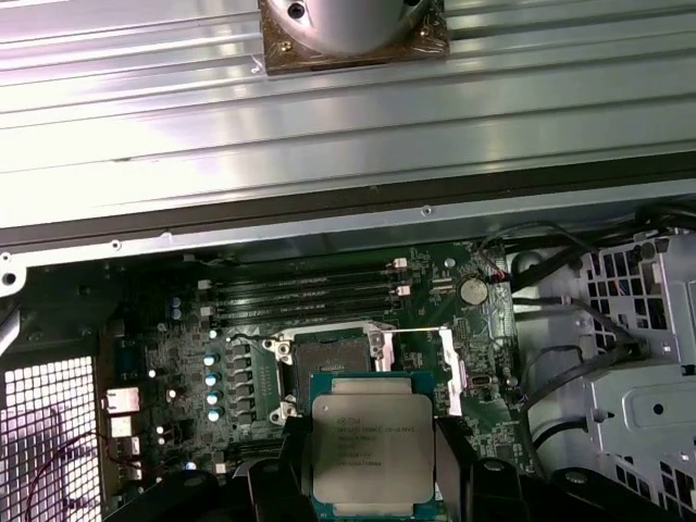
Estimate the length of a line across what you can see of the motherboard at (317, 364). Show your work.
Actual span ~ 30.3 cm
Edge pixels: (116, 374), (517, 355)
Span in the image = sqrt((517 - 116)**2 + (374 - 355)**2) = 401 px
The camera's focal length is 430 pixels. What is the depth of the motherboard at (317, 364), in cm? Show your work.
Distance from the camera = focal length * actual span / span in the image = 430 * 30.3 / 401 = 32.5 cm
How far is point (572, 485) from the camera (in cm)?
9.4
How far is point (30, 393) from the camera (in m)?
0.240
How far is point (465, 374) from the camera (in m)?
0.325
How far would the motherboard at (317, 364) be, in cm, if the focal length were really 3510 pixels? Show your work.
Distance from the camera = focal length * actual span / span in the image = 3510 * 30.3 / 401 = 265.2 cm
